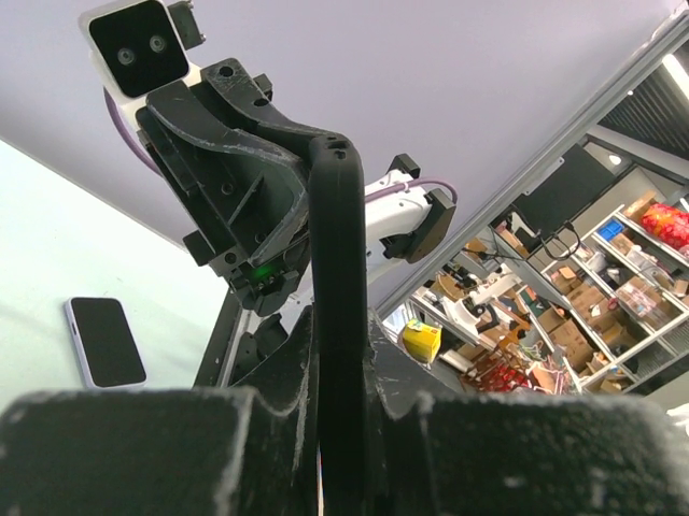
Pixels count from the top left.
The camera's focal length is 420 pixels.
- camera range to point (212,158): 8.4 inches
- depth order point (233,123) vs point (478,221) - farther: point (478,221)
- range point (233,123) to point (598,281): 194.8 inches
